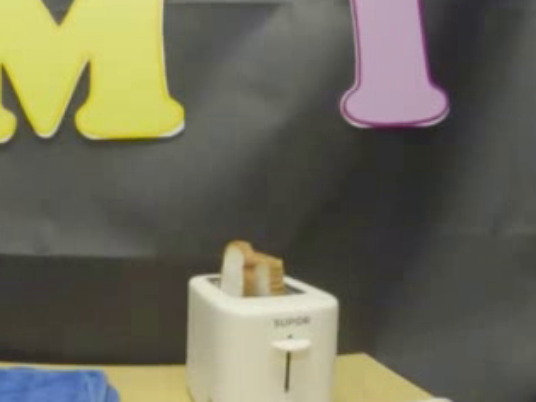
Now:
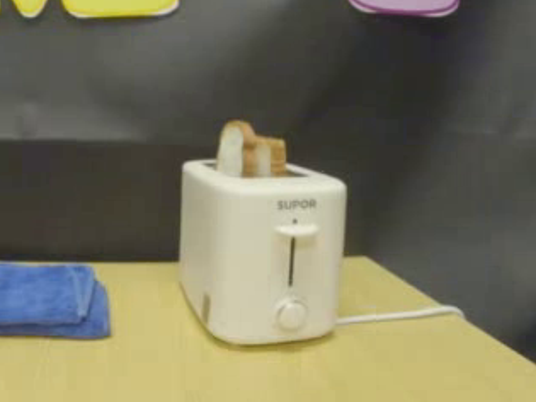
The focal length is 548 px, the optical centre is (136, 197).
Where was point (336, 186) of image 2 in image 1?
[329, 302]
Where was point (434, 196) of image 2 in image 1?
[428, 295]
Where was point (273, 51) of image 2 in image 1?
[273, 167]
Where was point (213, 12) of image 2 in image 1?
[216, 132]
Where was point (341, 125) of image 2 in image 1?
[338, 234]
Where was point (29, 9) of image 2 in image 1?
[45, 129]
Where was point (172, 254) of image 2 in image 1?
[179, 359]
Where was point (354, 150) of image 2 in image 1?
[351, 259]
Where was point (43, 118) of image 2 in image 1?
[59, 231]
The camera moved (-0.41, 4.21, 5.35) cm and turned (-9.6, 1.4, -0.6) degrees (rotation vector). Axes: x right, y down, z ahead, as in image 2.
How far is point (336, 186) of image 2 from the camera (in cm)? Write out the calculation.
Match in image 1: (329, 302)
Lens distortion: too large to triangulate
Estimated depth ≈ 44.4 cm
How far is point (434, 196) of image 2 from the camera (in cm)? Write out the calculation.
Match in image 1: (428, 295)
Lens distortion: too large to triangulate
Estimated depth ≈ 62.6 cm
